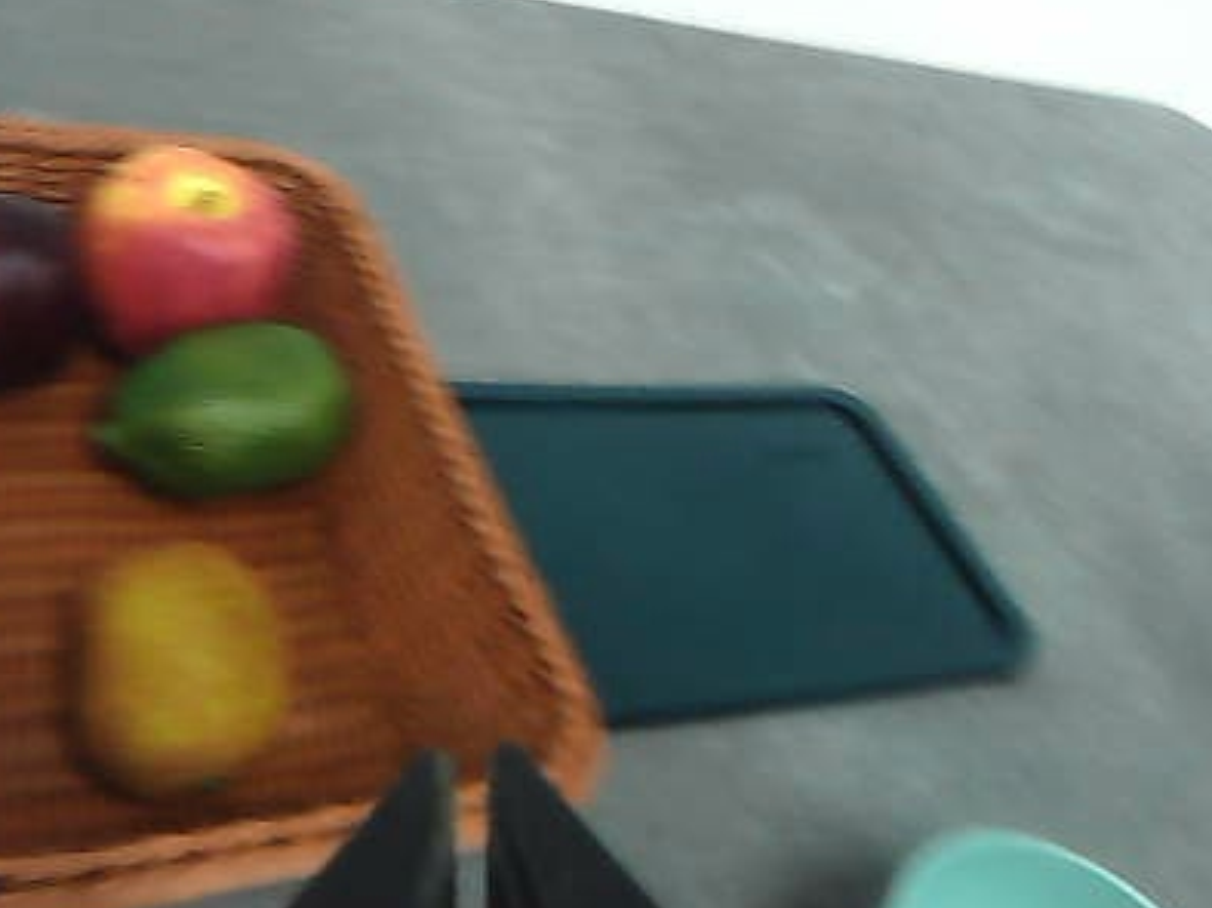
1. So how far away from us is the dark tray in this picture?
[a] 32.3 cm [b] 55.3 cm
b
2. So how far away from us is the yellow-brown fruit in this picture?
[a] 50.7 cm [b] 35.9 cm
b
3. Across, is the yellow-brown fruit bigger than 9 cm?
[a] No [b] Yes
a
